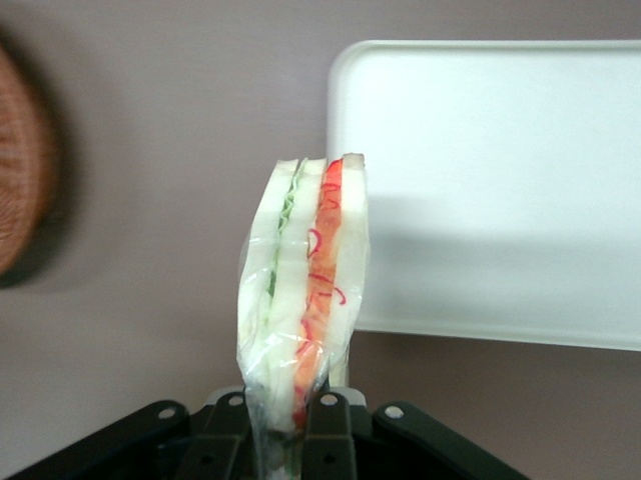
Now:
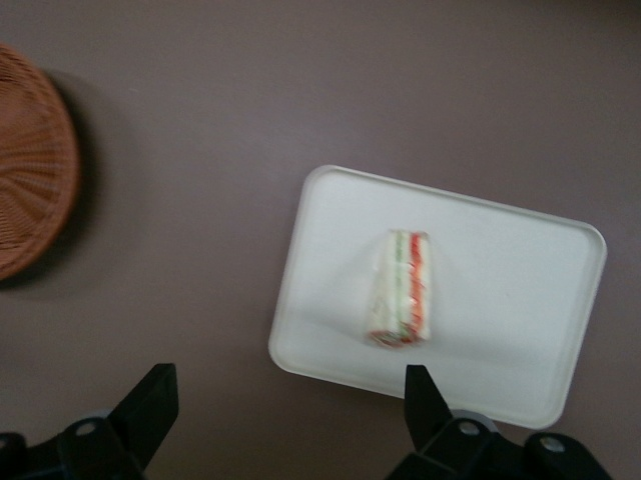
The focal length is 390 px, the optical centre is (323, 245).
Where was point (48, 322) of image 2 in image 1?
[71, 313]
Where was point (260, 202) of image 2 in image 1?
[278, 119]
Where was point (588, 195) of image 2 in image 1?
out of view
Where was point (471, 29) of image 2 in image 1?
out of view
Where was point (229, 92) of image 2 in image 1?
out of view
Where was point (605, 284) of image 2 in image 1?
out of view
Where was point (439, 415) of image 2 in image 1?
on the gripper
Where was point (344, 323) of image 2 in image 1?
[416, 259]
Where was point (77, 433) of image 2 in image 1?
on the gripper
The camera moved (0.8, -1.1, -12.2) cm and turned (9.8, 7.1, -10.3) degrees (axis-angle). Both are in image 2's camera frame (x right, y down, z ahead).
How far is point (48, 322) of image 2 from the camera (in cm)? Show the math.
Same point in image 1: (71, 313)
Lens distortion: small
Corrected for the turn = (71, 313) rotated by (-9.8, -7.1, 10.3) degrees = (-32, 336)
Disparity in x = -32 - 48 = -80 px
Pixels from centre = -32 - 323 = -355 px
Depth = (focal length × move right - pixels from centre × move ahead) / disparity = (390 × 0.8 - (-355) × (-12.2)) / (-80) = (312 - 4331) / (-80) = -4019 / (-80) = 50.2 cm
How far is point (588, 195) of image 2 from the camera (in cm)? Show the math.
Same point in image 1: out of view, so can't triangulate
Depth ≈ 47.4 cm
